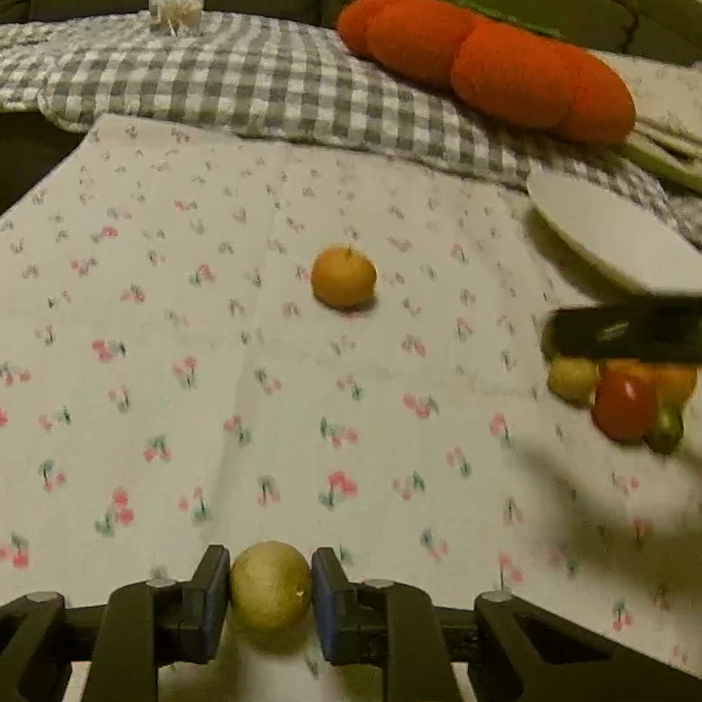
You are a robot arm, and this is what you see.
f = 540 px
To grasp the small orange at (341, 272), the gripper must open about 3.5 cm.
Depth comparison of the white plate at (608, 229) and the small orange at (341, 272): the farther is the white plate.
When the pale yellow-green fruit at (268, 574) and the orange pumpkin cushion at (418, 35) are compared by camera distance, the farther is the orange pumpkin cushion.
